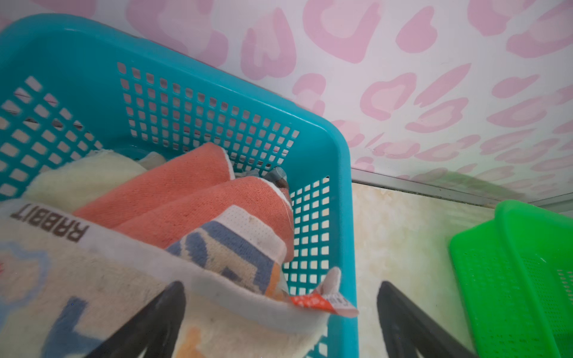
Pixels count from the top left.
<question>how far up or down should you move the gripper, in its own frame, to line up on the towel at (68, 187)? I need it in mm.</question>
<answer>Up: 21 mm</answer>
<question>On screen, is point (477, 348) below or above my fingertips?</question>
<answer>Below</answer>
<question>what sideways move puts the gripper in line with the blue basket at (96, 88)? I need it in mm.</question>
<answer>Left: 159 mm</answer>
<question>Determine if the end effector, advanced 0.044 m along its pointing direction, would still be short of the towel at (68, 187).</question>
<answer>Yes</answer>
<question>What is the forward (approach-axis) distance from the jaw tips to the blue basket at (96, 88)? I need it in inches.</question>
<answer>Approx. 5.2 in</answer>
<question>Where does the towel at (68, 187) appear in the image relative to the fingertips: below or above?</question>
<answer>Above</answer>
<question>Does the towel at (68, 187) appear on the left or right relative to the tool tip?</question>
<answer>Left</answer>
